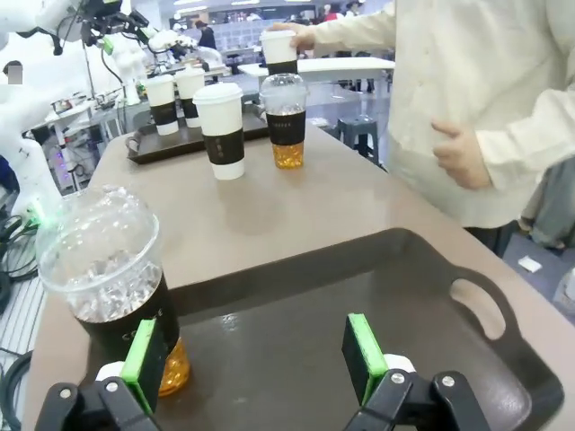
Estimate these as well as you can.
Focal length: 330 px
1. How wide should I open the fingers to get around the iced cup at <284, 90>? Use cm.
6.9cm
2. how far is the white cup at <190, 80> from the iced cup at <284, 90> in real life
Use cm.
42.6cm
